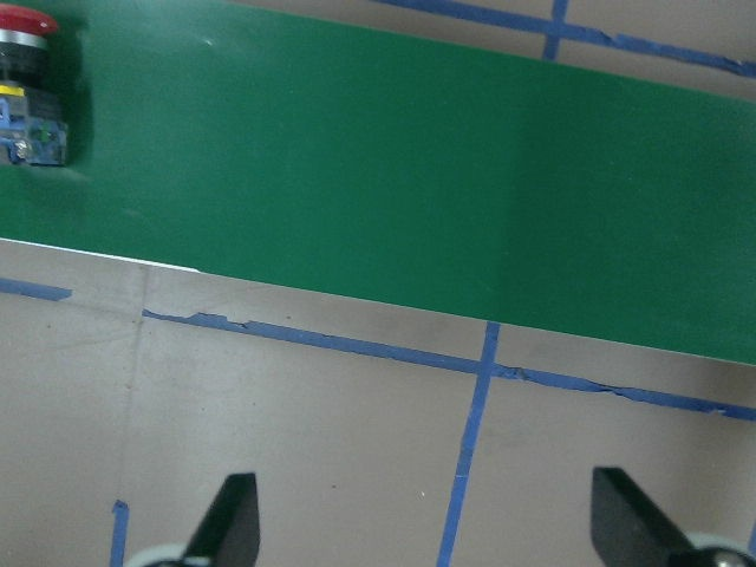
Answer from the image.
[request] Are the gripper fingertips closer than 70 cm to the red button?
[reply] Yep
